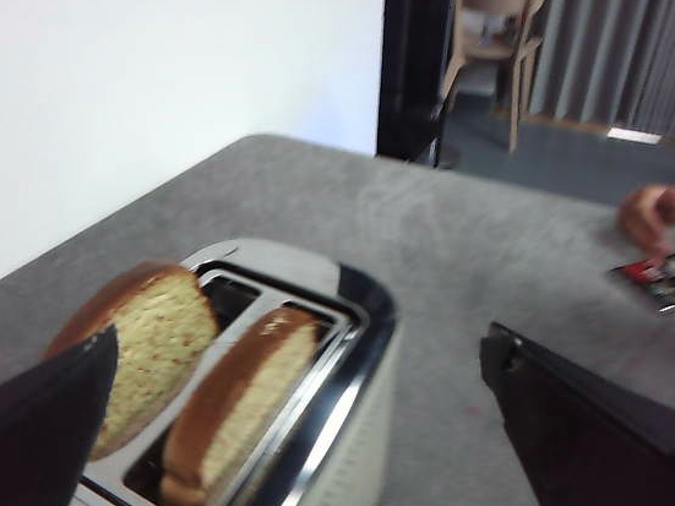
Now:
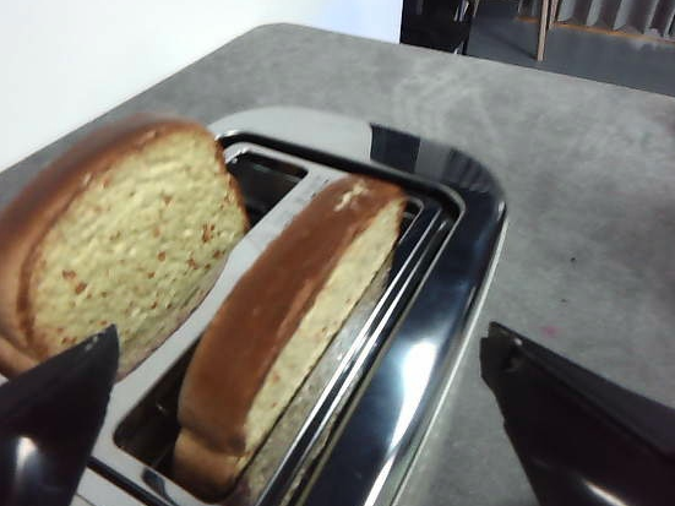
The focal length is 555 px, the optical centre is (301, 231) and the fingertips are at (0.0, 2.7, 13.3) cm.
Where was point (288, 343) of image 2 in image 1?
[228, 420]
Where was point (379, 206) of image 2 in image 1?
[291, 331]
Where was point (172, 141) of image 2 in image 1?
[165, 281]
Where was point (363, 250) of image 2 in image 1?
[281, 359]
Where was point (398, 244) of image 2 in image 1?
[318, 348]
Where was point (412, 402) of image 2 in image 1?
[317, 455]
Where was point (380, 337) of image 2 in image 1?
[300, 412]
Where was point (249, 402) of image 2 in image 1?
[203, 454]
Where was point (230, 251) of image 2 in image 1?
[204, 352]
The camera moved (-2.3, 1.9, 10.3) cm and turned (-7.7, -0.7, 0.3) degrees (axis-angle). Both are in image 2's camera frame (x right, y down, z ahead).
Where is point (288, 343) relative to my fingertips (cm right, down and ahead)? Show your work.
In image 1: (228, 420)
Lens distortion: small
Corrected for the turn = (228, 420) rotated by (7.7, 0.7, -0.3) degrees = (238, 340)
Disparity in x = 238 - 288 = -50 px
Pixels from centre = 238 - 301 = -63 px
Depth = (focal length * move right - pixels from centre * move ahead) / disparity = (555 * (-2.3) - (-63) * 10.3) / (-50) = (-1276.5 - (-648.9)) / (-50) = -627.6 / (-50) = 12.6 cm
Right of the camera = (x - centre x) * depth / focal length = (288 - 301) * 12.6 / 555 = -0.3 cm
Down from the camera = (y - centre y) * depth / focal length = (343 - 231) * 12.6 / 555 = 2.5 cm
From the fingertips = (right, down, depth) - fingertips = (-0.3, 2.5, 12.6) - (0.0, 2.7, 13.3) = (-0.3, -0.2, -0.7) cm
Between the fingers? yes
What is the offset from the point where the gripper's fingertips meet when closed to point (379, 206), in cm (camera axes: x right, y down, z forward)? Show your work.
In image 1: (291, 331)
Lens distortion: small
Corrected for the turn = (291, 331) rotated by (7.7, 0.7, -0.3) degrees = (298, 255)
Disparity in x = 298 - 379 = -81 px
Pixels from centre = 298 - 301 = -3 px
Depth = (focal length * move right - pixels from centre * move ahead) / disparity = (555 * (-2.3) - (-3) * 10.3) / (-81) = (-1276.5 - (-30.9)) / (-81) = -1245.6 / (-81) = 15.4 cm
Right of the camera = (x - centre x) * depth / focal length = (379 - 301) * 15.4 / 555 = 2.2 cm
Down from the camera = (y - centre y) * depth / focal length = (206 - 231) * 15.4 / 555 = -0.7 cm
From the fingertips = (right, down, depth) - fingertips = (2.2, -0.7, 15.4) - (0.0, 2.7, 13.3) = (2.2, -3.4, 2.1) cm
Between the fingers? no
